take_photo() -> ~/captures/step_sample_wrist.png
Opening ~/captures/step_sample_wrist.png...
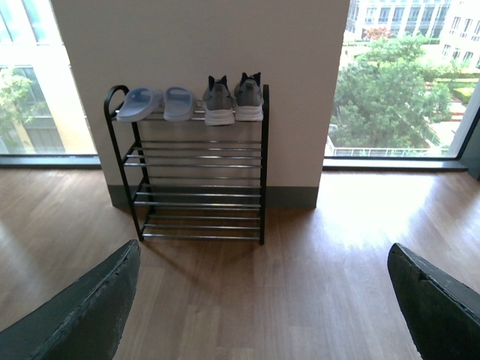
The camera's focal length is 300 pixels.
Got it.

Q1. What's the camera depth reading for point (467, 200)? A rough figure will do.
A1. 139 cm

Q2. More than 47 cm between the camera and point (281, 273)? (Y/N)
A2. Y

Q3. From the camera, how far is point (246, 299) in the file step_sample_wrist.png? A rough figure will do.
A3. 93 cm

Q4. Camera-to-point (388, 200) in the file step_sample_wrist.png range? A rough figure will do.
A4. 138 cm

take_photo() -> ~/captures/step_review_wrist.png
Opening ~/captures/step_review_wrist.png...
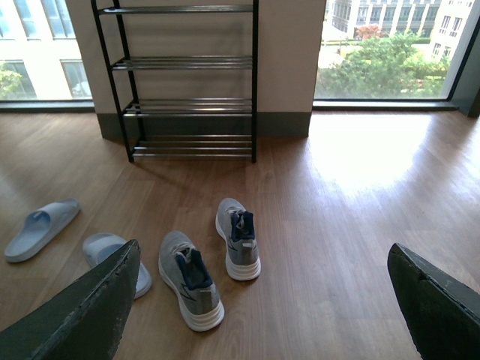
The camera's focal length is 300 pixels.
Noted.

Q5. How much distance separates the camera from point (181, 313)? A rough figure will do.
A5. 65 cm

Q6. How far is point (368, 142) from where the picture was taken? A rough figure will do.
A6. 138 cm

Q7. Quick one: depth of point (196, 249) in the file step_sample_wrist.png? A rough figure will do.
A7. 111 cm

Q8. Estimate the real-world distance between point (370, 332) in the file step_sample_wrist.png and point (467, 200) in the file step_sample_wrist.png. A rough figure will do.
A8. 95 cm

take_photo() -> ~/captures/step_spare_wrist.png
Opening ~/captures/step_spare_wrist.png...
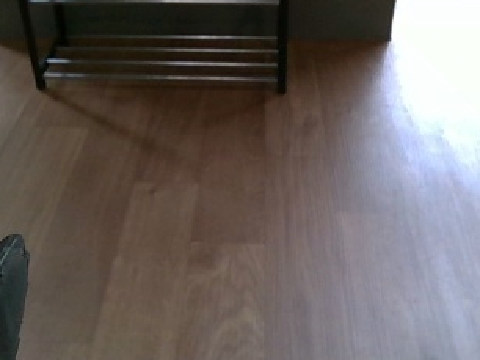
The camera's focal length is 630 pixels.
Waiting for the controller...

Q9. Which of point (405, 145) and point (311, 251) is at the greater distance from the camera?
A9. point (405, 145)

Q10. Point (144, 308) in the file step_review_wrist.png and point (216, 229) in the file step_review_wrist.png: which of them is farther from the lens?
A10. point (216, 229) in the file step_review_wrist.png

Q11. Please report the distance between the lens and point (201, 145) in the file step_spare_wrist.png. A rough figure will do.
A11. 105 cm

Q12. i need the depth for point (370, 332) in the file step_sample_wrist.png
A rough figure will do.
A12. 84 cm

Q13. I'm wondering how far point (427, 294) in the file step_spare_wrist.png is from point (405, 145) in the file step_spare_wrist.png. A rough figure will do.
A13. 32 cm

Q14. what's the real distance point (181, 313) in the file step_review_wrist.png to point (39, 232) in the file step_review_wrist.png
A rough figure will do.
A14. 48 cm

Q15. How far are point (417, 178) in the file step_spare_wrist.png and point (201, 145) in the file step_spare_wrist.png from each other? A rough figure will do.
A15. 35 cm

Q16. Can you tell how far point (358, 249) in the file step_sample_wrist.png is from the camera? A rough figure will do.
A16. 111 cm

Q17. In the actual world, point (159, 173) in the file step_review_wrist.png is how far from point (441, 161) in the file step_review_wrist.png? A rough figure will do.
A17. 115 cm

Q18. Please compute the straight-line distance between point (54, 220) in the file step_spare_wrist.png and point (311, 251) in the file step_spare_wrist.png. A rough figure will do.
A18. 37 cm

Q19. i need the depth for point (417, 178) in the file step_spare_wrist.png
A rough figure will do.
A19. 98 cm

